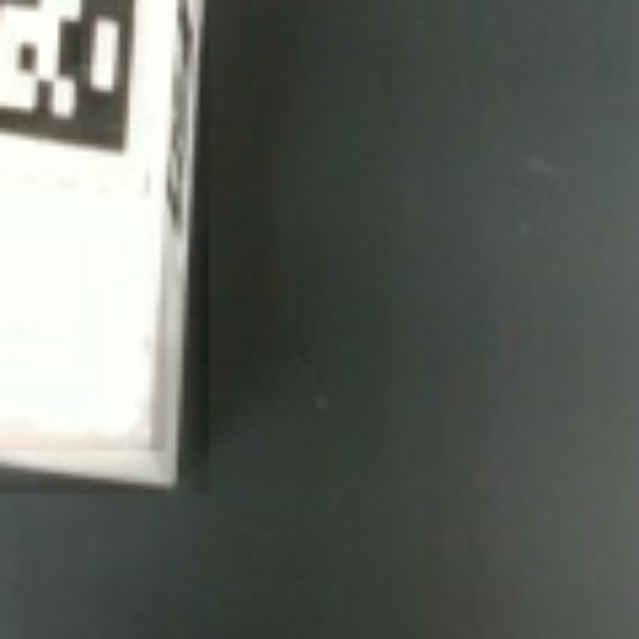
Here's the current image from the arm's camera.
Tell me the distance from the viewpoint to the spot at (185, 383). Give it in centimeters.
13.5 cm

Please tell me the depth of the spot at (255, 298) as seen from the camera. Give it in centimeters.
13.7 cm

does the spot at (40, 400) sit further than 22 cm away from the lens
no

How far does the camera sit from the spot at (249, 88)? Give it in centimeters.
14.1 cm

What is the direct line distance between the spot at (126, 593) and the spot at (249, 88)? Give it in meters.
0.051 m

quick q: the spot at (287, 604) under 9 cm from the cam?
no

